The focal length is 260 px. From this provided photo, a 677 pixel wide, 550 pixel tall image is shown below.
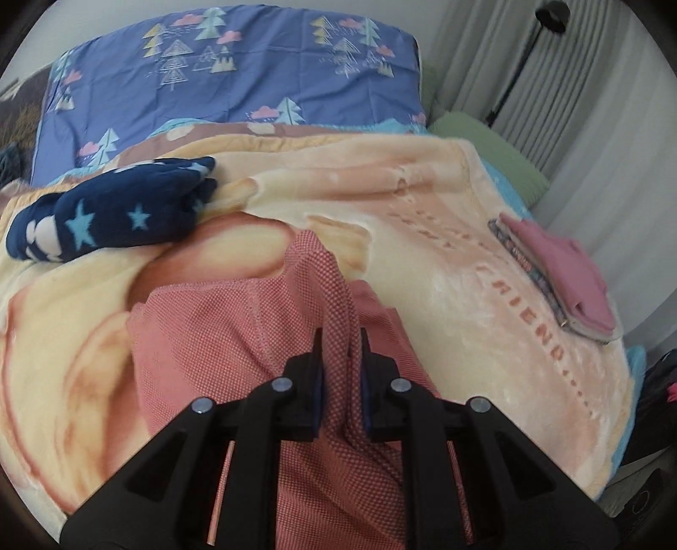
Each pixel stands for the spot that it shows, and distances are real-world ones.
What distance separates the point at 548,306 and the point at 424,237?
211 millimetres

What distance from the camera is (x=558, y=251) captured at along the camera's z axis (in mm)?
298

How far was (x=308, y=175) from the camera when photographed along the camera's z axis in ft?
1.301

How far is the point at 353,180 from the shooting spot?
42.5 centimetres

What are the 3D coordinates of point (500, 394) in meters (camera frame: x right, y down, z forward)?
(0.157, 0.123, 0.194)

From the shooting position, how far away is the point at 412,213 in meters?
0.444

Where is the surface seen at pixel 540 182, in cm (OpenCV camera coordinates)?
(68.7, -29.3, 64.7)

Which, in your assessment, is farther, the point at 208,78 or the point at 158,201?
the point at 208,78

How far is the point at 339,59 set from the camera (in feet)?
2.316

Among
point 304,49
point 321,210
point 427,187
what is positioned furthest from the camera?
point 304,49

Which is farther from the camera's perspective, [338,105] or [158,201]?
[338,105]

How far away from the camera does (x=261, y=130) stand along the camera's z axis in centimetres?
50.7

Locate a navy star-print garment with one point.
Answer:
(110,220)

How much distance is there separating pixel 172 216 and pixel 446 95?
4.531ft

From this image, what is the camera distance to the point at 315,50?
662 mm

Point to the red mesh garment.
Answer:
[203, 334]

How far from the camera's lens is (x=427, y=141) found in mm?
532

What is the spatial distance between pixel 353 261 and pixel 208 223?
0.176m

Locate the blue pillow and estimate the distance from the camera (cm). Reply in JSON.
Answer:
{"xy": [237, 68], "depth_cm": 58.9}

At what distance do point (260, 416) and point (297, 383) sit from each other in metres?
0.021
